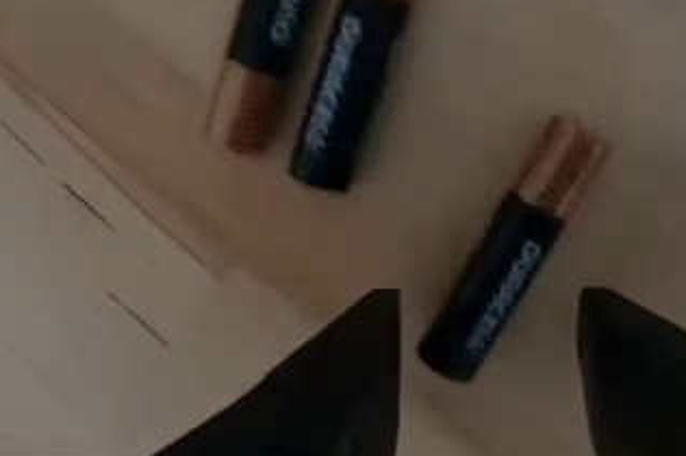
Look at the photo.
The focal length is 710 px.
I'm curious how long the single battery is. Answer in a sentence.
Measured along its longest side, the single battery is about 4.2 cm.
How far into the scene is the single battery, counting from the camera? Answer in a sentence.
The range from the camera to the single battery is 10.1 cm.
